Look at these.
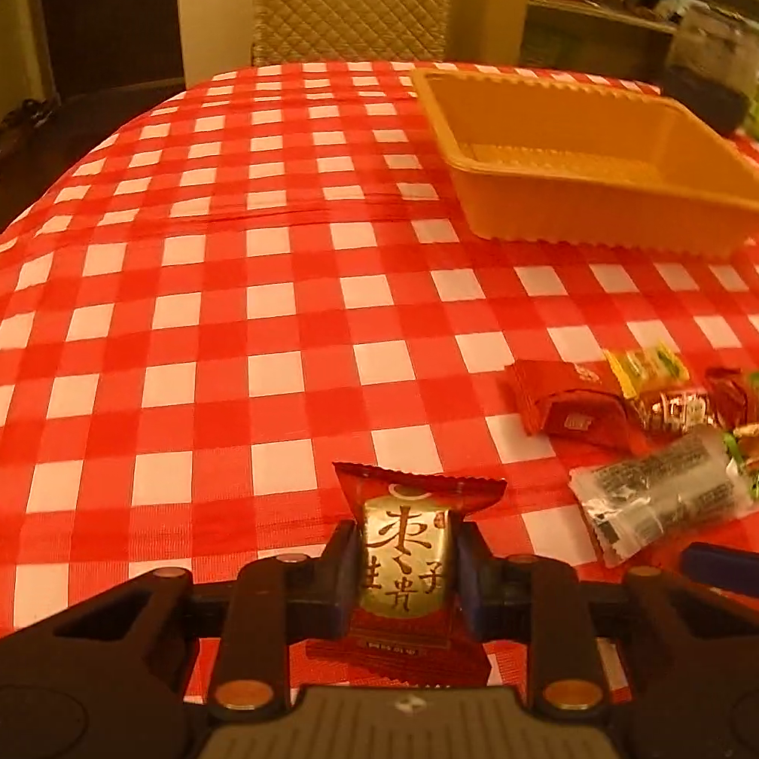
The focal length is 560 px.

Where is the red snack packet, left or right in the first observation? right
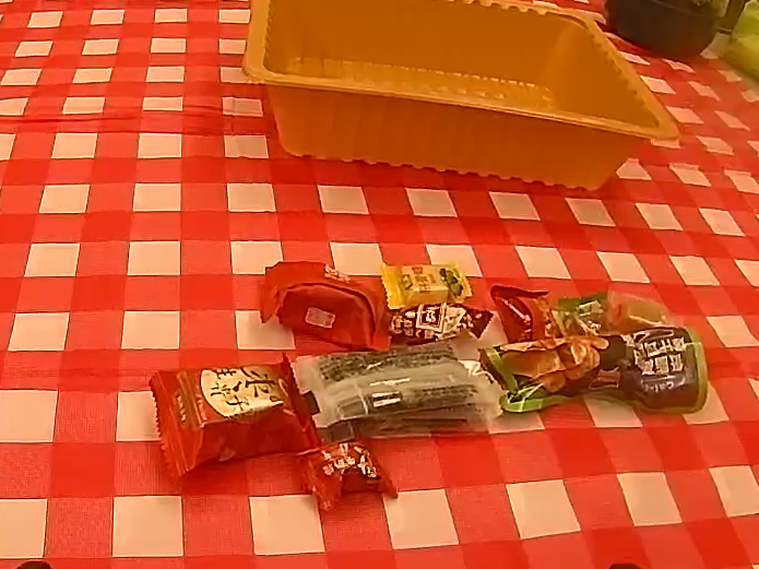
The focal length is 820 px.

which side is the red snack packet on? left
